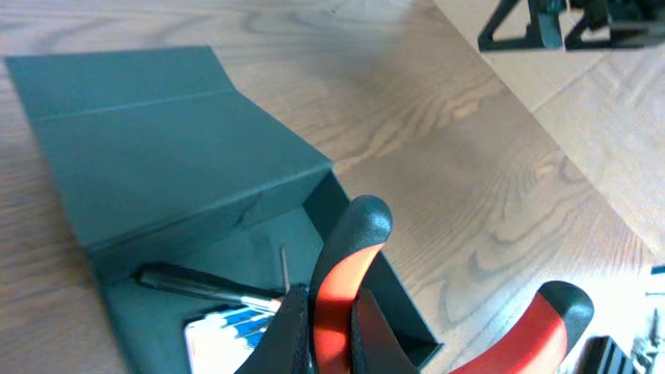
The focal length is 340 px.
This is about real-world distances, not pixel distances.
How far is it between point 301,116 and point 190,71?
0.143 metres

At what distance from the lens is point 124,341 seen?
24.9 centimetres

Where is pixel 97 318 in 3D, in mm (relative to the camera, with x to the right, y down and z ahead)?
(-179, 98, 250)

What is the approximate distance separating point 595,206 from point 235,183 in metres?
0.749

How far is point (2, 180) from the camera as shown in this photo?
26.6cm

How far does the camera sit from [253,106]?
0.380 metres

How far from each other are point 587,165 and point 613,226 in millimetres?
138

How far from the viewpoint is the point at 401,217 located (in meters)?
0.435

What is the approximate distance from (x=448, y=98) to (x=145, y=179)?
0.546m

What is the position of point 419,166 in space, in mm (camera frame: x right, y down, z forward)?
(124, -31, 498)

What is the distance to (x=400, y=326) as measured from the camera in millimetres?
302

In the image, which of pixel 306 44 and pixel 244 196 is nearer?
pixel 244 196

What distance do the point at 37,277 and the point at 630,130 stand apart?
914 mm

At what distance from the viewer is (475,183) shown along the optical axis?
540 mm

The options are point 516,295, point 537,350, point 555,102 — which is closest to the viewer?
point 537,350

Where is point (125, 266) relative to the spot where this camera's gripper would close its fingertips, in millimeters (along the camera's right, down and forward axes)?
(-153, 24, 150)

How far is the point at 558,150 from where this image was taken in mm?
739

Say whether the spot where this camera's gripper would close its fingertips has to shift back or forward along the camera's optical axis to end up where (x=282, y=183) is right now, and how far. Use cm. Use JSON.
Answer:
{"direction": "forward", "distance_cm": 18.5}

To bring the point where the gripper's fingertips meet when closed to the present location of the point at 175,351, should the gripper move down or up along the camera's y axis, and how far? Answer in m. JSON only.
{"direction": "down", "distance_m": 0.093}

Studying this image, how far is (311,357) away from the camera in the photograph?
0.082 metres

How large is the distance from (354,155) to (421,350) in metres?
0.251

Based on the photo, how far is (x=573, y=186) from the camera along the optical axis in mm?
684

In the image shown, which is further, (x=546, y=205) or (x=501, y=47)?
(x=546, y=205)

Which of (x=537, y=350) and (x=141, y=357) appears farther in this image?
(x=141, y=357)

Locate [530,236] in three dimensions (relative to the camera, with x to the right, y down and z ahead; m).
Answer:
(0.314, 0.078, 0.538)

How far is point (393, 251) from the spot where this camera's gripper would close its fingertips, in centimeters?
31.7

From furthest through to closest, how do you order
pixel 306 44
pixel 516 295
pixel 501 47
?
1. pixel 306 44
2. pixel 516 295
3. pixel 501 47
